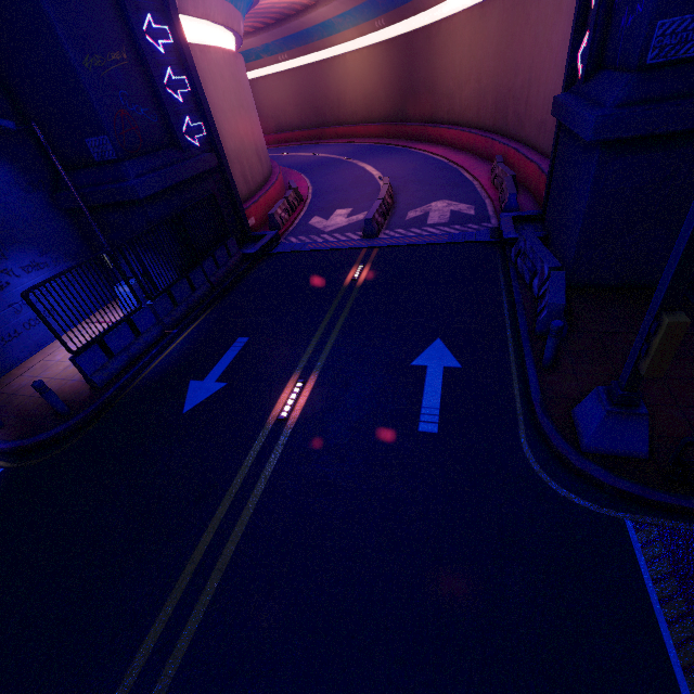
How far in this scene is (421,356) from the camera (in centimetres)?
831

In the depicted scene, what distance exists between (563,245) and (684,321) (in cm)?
634

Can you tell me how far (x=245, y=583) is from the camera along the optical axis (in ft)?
16.5

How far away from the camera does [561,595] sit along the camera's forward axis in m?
4.32

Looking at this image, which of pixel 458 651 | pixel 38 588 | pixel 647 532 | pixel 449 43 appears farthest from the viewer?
pixel 449 43

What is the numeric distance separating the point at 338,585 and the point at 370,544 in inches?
26.7

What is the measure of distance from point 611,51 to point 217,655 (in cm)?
1353

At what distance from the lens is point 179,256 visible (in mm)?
11523

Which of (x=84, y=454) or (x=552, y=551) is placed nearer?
(x=552, y=551)

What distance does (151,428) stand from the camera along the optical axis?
791 cm

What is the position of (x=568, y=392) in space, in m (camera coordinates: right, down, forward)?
(4.16, 0.84, 6.52)

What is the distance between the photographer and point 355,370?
27.3 ft

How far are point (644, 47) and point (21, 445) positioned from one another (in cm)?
1523

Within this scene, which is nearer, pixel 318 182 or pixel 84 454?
pixel 84 454

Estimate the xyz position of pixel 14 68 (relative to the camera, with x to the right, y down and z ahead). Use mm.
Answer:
(-9458, -7915, 9875)

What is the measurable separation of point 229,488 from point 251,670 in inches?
106

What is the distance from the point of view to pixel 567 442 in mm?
5711

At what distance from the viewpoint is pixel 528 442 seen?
6.04 m

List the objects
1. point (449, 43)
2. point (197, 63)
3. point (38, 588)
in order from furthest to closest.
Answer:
point (449, 43) → point (197, 63) → point (38, 588)

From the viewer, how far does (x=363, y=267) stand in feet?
41.8

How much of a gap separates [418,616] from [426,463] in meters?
2.21

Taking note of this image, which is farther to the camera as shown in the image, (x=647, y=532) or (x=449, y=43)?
(x=449, y=43)

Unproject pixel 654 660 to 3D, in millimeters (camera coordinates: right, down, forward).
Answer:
(3324, 3394, 3752)
